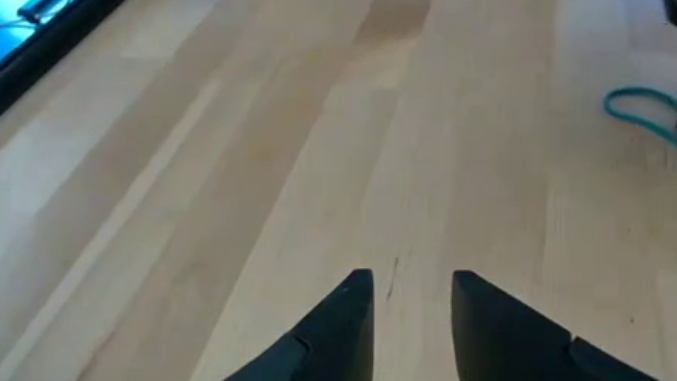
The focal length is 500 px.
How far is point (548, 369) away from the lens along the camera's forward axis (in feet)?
0.205

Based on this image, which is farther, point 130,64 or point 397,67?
point 130,64

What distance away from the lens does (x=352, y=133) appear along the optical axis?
0.304m

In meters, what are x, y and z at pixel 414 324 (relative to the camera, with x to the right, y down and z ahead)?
(0.033, 0.058, 0.212)

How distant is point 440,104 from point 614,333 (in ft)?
0.549

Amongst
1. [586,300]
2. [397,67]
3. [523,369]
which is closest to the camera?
[523,369]

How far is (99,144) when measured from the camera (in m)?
0.332

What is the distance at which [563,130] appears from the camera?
281 millimetres

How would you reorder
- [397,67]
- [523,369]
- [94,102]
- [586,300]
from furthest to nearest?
[94,102]
[397,67]
[586,300]
[523,369]

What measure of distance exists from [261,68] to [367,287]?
298 millimetres

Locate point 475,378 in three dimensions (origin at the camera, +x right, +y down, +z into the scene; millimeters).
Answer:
(24, 33, 86)

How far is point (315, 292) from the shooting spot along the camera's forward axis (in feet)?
0.755

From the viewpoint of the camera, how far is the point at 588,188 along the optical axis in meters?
0.249

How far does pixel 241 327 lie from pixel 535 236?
0.470 feet

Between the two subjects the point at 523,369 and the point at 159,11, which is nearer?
the point at 523,369

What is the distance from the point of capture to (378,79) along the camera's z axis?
33.8 centimetres

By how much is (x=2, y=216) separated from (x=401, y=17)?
0.303 meters

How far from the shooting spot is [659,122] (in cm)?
27.4

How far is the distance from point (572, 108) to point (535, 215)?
88 millimetres

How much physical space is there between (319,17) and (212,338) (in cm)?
28.0

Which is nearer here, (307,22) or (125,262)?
(125,262)

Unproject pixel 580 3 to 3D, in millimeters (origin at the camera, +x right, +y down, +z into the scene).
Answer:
(180, -139, 369)

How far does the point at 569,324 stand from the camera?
7.95 inches
